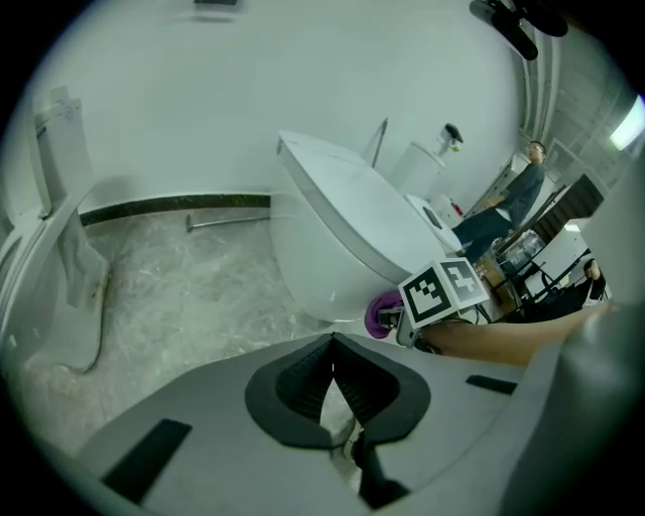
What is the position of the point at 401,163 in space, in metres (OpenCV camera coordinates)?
(0.450, -0.569, 0.778)

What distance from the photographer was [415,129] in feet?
2.770

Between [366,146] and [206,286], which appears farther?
[366,146]

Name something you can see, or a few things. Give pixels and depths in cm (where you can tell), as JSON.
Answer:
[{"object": "toilet", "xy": [343, 227], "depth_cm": 28.1}, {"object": "person", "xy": [509, 203]}, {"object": "purple cloth", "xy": [372, 325], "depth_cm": 27.2}]

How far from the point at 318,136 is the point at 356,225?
0.781 metres

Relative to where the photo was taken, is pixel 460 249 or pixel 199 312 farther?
pixel 460 249

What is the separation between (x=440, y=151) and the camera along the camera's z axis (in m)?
1.085

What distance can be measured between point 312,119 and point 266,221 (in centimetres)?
62.6

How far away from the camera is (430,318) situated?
0.458 ft

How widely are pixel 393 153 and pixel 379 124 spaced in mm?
283

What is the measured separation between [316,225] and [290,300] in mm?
402

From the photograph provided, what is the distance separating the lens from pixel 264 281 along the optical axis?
628 millimetres

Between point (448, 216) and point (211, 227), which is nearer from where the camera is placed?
point (211, 227)

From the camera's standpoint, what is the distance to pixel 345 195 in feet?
1.080

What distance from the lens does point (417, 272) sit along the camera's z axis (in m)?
0.170

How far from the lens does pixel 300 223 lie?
40.0cm

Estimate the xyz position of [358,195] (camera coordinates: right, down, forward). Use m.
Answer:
(0.079, -0.159, 0.362)

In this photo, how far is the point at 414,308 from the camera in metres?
0.161
